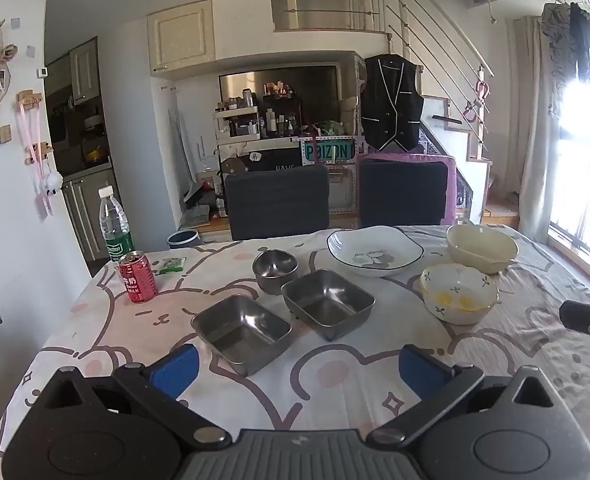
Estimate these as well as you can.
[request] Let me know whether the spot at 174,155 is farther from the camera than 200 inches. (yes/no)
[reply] no
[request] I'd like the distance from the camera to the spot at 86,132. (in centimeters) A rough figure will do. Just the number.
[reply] 202
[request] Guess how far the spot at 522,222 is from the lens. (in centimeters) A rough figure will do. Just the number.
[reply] 235
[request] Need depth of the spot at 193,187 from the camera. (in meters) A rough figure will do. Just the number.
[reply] 2.54
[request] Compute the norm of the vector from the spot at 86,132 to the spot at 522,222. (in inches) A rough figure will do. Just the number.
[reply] 159
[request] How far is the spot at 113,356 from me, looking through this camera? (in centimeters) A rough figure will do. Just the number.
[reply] 42
